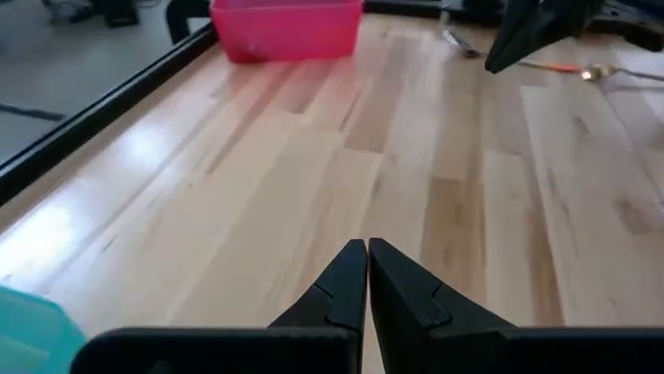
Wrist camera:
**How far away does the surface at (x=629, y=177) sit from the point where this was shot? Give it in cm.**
The camera is 29.6 cm from the surface at (x=629, y=177).

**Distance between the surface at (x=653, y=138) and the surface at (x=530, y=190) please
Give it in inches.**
It's about 6.4 in.

